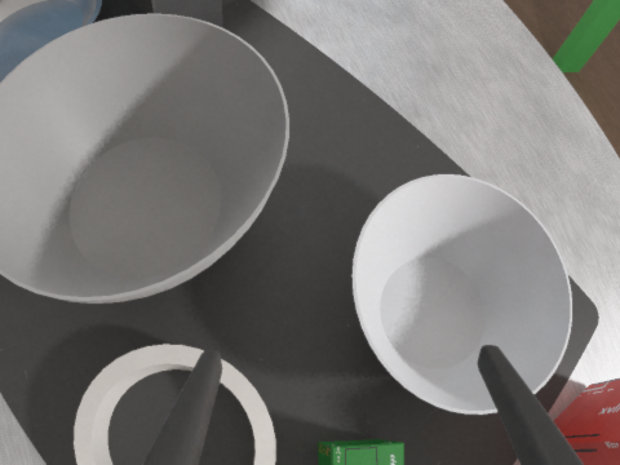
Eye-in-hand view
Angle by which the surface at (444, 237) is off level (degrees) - 62°
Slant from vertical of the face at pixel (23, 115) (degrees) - 21°
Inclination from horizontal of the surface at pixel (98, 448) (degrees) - 89°
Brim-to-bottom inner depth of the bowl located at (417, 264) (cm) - 4.9 centimetres
